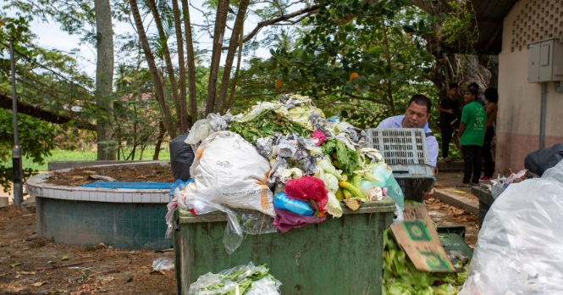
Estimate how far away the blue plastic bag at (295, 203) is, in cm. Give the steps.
Edge pixels: (273, 197), (313, 214)
True span ≈ 25.0 cm
Span in the image = √((313 - 273)² + (214 - 197)²) = 43 px
Focal length ≈ 570 px
Distance = focal length × true span / span in the image = 570 × 25.0 / 43 = 331.4 cm
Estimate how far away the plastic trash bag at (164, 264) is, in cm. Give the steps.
Edge pixels: (151, 265), (174, 264)
True span ≈ 21.1 cm
Span in the image = √((174 - 151)² + (265 - 264)²) = 23 px
Distance = focal length × true span / span in the image = 570 × 21.1 / 23 = 522.9 cm
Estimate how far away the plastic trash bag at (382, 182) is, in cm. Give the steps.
Edge pixels: (361, 182), (404, 204)
True span ≈ 32.1 cm
Span in the image = √((404 - 361)² + (204 - 182)²) = 48 px
Distance = focal length × true span / span in the image = 570 × 32.1 / 48 = 381.2 cm
